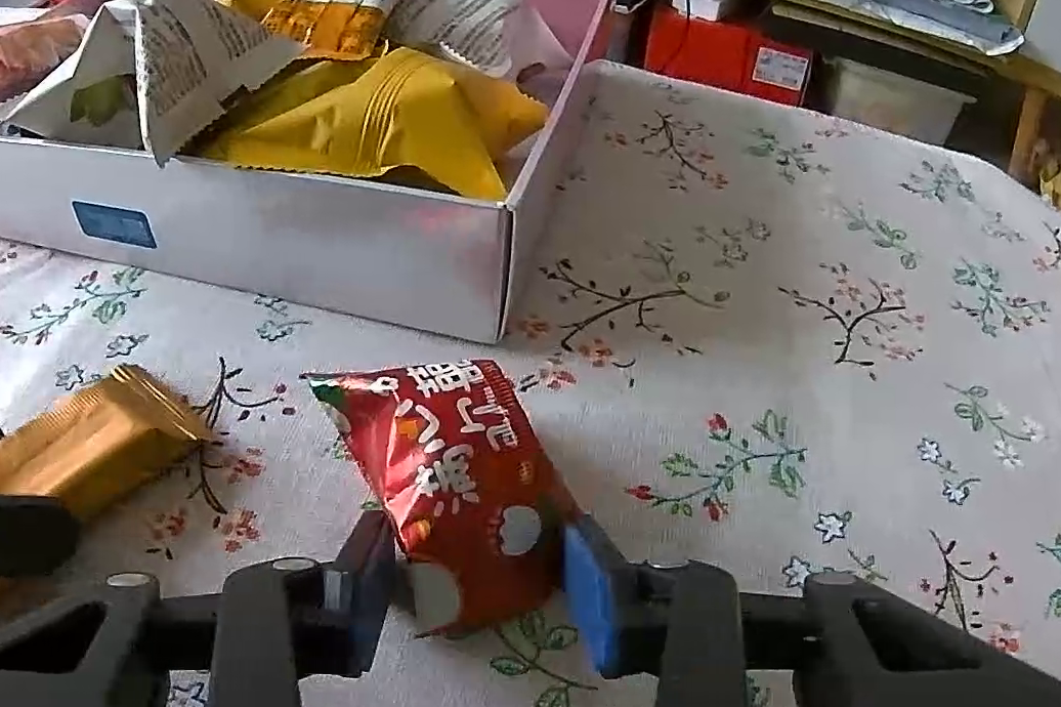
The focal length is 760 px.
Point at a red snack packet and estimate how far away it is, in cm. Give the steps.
Location: (441, 441)
Edges: (406, 367), (520, 613)
Span in pixels = √((520 − 406)² + (613 − 367)²) = 271 px
Actual span ≈ 5.2 cm
Depth = focal length × actual span ÷ span in pixels = 760 × 5.2 ÷ 271 = 14.6 cm
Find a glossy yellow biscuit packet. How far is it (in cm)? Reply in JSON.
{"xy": [107, 441], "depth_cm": 16.0}
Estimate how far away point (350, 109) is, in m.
0.19
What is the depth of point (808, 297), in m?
0.24
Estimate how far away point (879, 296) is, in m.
0.24
